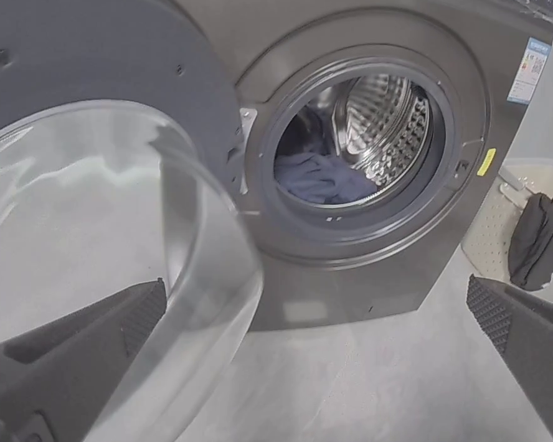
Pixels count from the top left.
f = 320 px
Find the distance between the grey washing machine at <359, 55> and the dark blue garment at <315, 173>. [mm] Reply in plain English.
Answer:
The vector from the grey washing machine at <359, 55> to the dark blue garment at <315, 173> has a length of 305 mm.
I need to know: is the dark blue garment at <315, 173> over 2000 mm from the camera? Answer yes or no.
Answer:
no
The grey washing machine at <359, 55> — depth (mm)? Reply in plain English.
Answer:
Measured from the camera, the grey washing machine at <359, 55> is 358 mm away.
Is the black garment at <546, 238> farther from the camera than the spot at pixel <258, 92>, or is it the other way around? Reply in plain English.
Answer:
For the black garment at <546, 238> versus the spot at pixel <258, 92>, the deeper object is the black garment at <546, 238>.
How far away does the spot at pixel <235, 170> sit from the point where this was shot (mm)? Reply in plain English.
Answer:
In this image, the depth of the spot at pixel <235, 170> is roughly 381 mm.
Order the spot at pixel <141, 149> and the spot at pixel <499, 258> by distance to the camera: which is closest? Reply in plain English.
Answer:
The nearer to the camera, of the spot at pixel <141, 149> and the spot at pixel <499, 258>, is the spot at pixel <141, 149>.
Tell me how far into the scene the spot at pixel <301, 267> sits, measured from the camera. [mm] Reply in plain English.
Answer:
The spot at pixel <301, 267> appears at a camera distance of 600 mm.
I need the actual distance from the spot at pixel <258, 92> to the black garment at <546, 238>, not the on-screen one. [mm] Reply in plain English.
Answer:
Going straight from the spot at pixel <258, 92> to the black garment at <546, 238> covers 831 mm.
